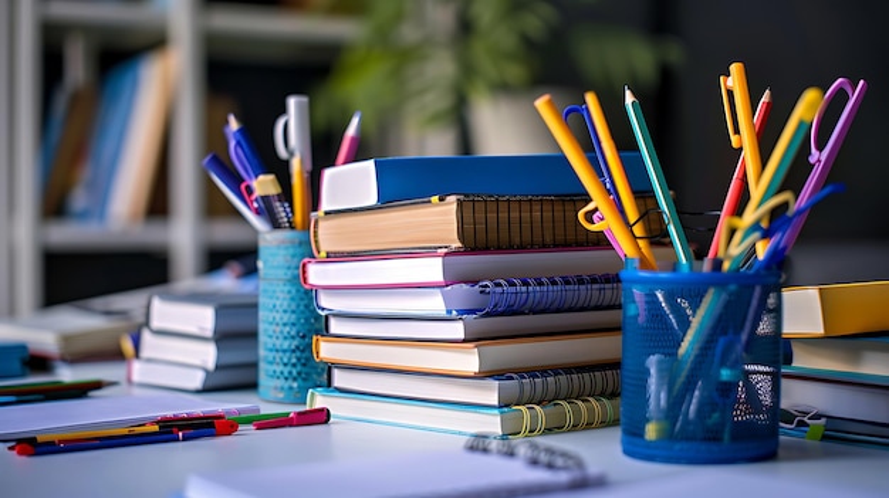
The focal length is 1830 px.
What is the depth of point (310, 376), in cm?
114.8
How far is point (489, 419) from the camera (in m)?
0.98
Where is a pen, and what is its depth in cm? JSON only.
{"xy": [127, 440], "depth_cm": 99.8}
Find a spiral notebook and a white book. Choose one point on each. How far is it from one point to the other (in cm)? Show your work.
Spiral notebook: pixel (476, 297), depth: about 99.7 cm
White book: pixel (470, 325), depth: about 99.7 cm
Offset across the image: about 1.6 cm
Depth offset = 99.7 - 99.7 = 0.0 cm
Straight-line distance = sqrt(offset across the image^2 + depth offset^2) = sqrt(1.6^2 + 0.0^2) = 1.6 cm
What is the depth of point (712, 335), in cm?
90.7
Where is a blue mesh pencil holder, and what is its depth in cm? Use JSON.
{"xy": [700, 366], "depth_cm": 90.8}
